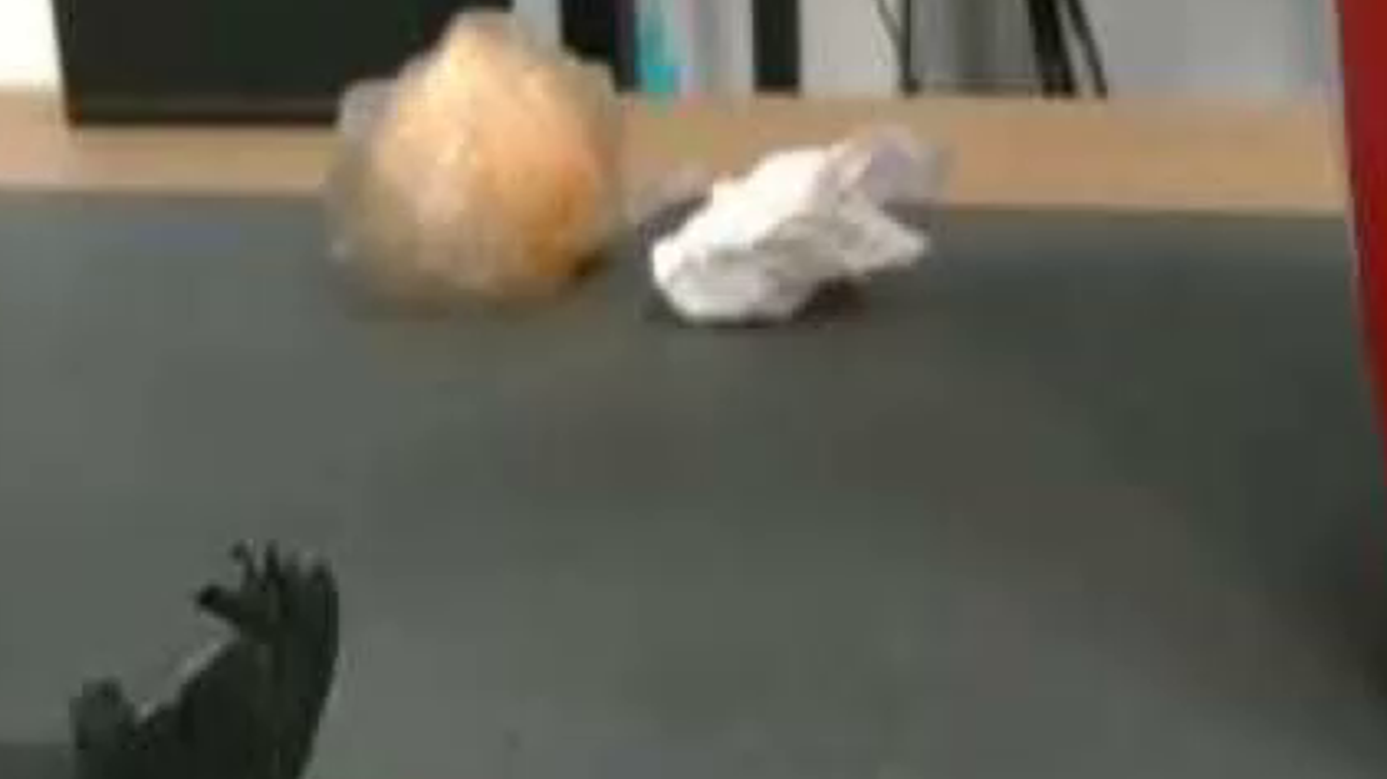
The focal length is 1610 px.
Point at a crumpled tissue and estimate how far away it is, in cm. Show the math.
Position in the image: (790, 238)
Opposite edges: (760, 156), (821, 294)
Apparent span = √((821 - 760)² + (294 - 156)²) = 151 px
True span ≈ 4.3 cm
Distance = focal length · true span / apparent span = 1610 · 4.3 / 151 = 45.8 cm
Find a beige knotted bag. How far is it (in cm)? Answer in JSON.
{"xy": [471, 198], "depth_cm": 48.6}
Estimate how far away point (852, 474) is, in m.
0.372
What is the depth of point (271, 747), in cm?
11.7
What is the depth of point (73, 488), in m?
0.371
